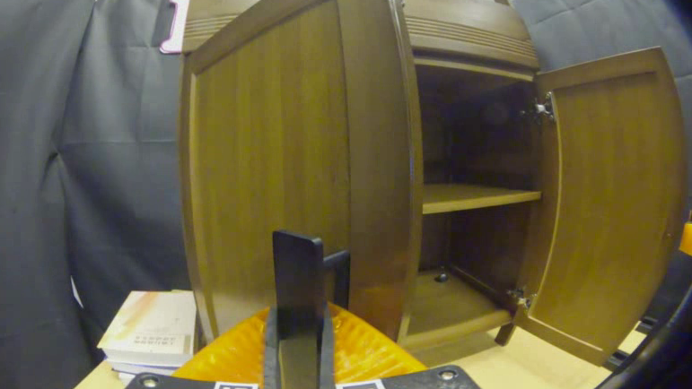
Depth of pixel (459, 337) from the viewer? about 18.6 inches
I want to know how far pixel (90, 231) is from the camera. about 26.0 inches
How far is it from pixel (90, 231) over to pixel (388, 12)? about 41.0 inches
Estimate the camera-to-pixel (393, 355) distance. about 3.8 inches
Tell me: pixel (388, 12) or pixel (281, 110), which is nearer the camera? pixel (388, 12)
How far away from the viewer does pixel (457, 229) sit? about 30.0 inches
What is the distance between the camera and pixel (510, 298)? about 20.2 inches
